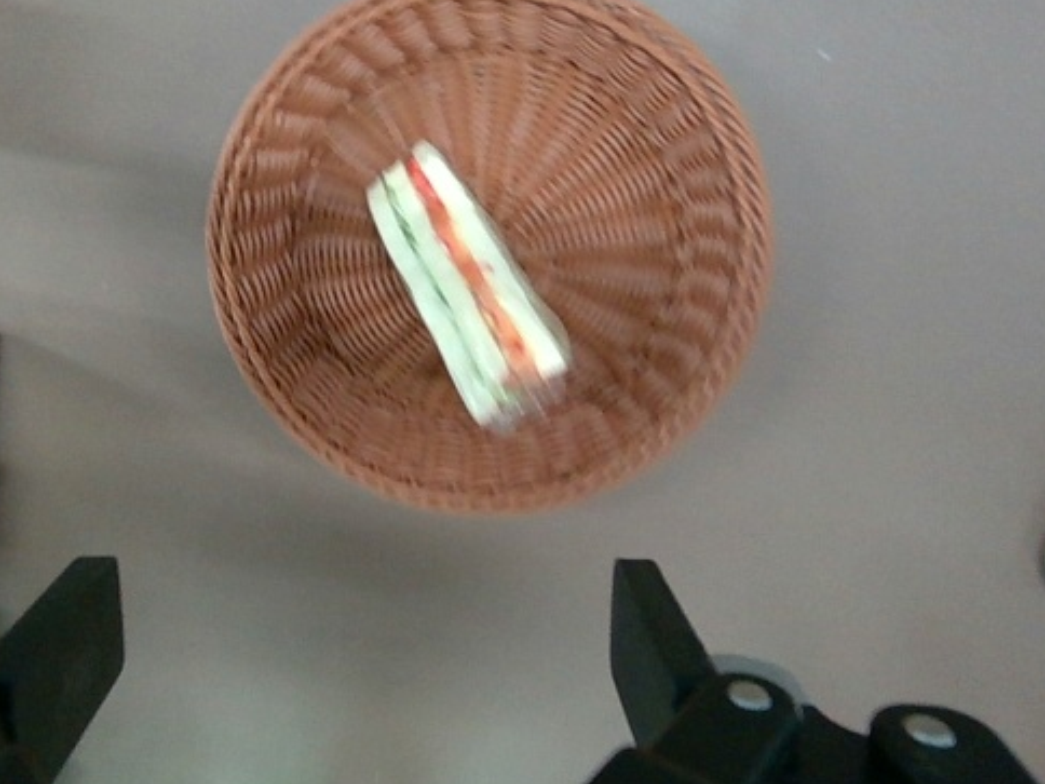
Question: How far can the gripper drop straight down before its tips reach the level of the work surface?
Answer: I'd estimate 337 millimeters.

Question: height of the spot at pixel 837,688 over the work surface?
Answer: It's 0 millimeters up.

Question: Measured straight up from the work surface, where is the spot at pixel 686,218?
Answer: Its height is 17 millimeters.

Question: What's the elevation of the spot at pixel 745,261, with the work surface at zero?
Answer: It's 54 millimeters up.

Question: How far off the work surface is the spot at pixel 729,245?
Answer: Its height is 42 millimeters.

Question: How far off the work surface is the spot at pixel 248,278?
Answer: It's 40 millimeters up.

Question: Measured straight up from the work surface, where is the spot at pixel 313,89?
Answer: Its height is 34 millimeters.

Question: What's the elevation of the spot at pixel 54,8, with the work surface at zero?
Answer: Its height is 0 millimeters.

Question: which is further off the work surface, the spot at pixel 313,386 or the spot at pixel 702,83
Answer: It's the spot at pixel 702,83.

